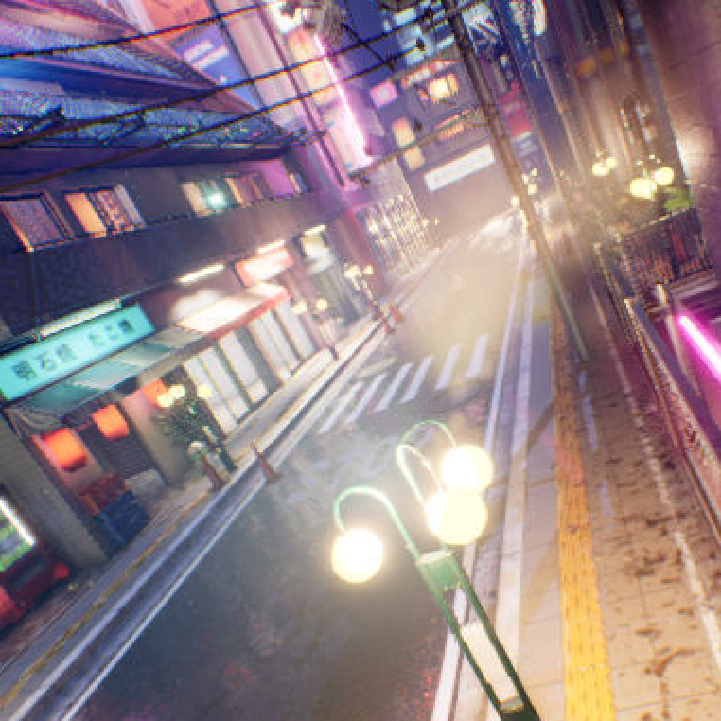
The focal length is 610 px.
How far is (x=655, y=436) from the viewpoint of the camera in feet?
21.0

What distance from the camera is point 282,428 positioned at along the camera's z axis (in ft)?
50.0

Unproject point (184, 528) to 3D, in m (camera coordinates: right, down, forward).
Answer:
(-3.12, 3.14, 11.57)

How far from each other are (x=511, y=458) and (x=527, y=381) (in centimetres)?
276

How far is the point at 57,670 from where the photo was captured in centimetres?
850

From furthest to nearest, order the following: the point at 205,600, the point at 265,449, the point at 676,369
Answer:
the point at 265,449
the point at 205,600
the point at 676,369

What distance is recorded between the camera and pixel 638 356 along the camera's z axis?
19.4ft

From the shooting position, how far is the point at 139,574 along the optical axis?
1047 cm

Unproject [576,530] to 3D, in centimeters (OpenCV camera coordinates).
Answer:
(213, 168, 558)

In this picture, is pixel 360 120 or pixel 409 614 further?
pixel 360 120

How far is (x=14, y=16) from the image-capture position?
72.2 feet

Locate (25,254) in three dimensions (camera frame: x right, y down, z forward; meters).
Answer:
(-5.65, -1.76, 11.80)

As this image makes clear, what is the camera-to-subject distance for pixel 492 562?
613 cm

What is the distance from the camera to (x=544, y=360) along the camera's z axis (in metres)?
10.7

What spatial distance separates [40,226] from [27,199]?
0.56m

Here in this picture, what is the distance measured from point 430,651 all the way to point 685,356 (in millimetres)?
3514

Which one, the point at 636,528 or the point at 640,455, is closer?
the point at 636,528

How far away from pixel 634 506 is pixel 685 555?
0.96 metres

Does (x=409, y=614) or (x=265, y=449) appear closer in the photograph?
(x=409, y=614)

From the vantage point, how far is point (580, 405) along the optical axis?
8185 millimetres

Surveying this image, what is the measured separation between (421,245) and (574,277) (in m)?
27.2

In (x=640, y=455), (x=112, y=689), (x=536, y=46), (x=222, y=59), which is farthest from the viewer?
(x=536, y=46)

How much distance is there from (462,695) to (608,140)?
742 inches
